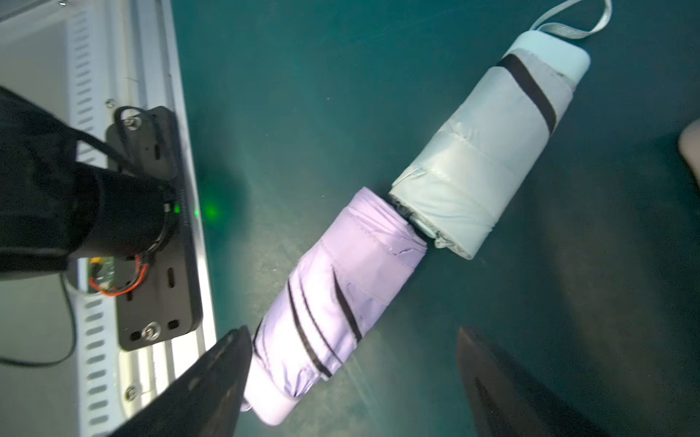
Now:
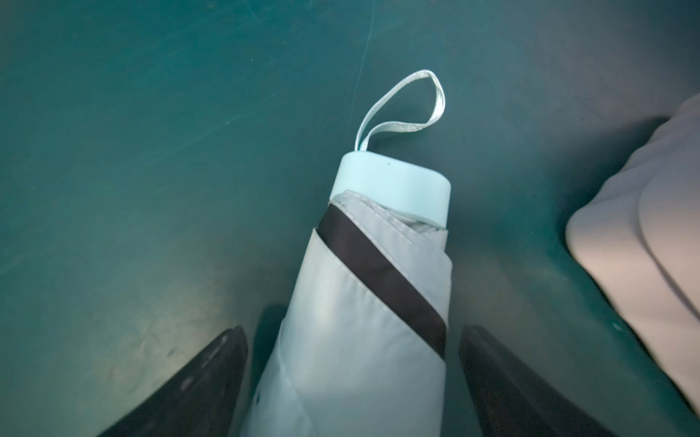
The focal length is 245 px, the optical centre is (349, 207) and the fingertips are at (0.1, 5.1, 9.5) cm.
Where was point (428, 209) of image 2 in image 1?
[570, 66]
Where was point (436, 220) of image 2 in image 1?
[571, 77]
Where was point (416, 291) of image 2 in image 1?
[546, 99]
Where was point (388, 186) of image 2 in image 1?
[548, 51]
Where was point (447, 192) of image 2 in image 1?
[586, 63]
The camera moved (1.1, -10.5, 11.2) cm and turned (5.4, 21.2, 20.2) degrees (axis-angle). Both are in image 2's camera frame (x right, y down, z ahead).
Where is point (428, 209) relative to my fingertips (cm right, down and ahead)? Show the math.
In image 1: (570, 66)
Lens distortion: small, but non-square pixels can throw off triangulation
Depth by eye ≈ 10.0 cm
Right of the camera = (x - centre x) · depth / focal length = (428 - 349) · 10.0 / 245 = 3.2 cm
Down from the camera = (y - centre y) · depth / focal length = (209 - 207) · 10.0 / 245 = 0.1 cm
From the fingertips = (right, down, depth) - fingertips = (3.2, 0.1, 10.0) - (0.1, 5.1, 9.5) = (3.1, -5.0, 0.5) cm
If I closed now, would that point be between the fingertips? no
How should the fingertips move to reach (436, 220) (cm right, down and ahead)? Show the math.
In image 1: (571, 77)
Lens distortion: small, but non-square pixels can throw off triangulation
Depth by eye ≈ 9.9 cm
Right of the camera = (x - centre x) · depth / focal length = (436 - 349) · 9.9 / 245 = 3.5 cm
Down from the camera = (y - centre y) · depth / focal length = (220 - 207) · 9.9 / 245 = 0.5 cm
From the fingertips = (right, down, depth) - fingertips = (3.5, 0.5, 9.9) - (0.1, 5.1, 9.5) = (3.4, -4.6, 0.4) cm
If I closed now, would that point be between the fingertips? no
